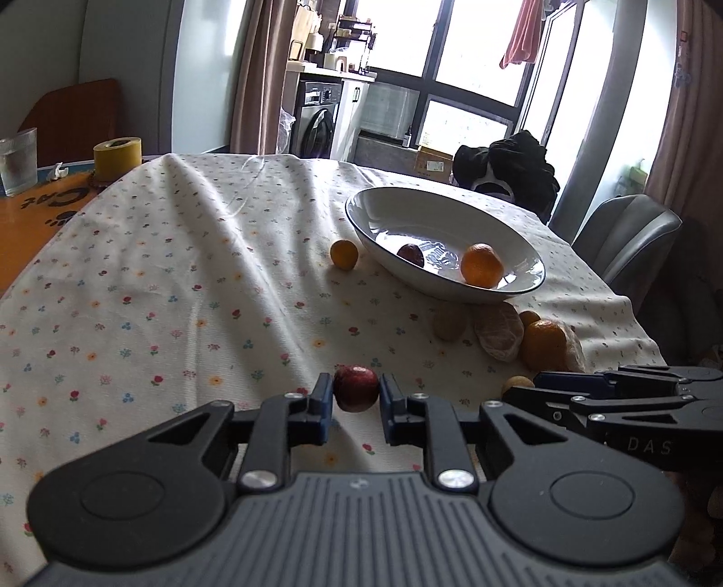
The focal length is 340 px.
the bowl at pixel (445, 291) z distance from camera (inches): 9.9
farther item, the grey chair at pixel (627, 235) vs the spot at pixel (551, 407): grey chair at pixel (627, 235)
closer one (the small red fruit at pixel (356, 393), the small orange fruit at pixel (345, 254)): small red fruit
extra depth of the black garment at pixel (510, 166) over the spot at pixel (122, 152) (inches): 30.2
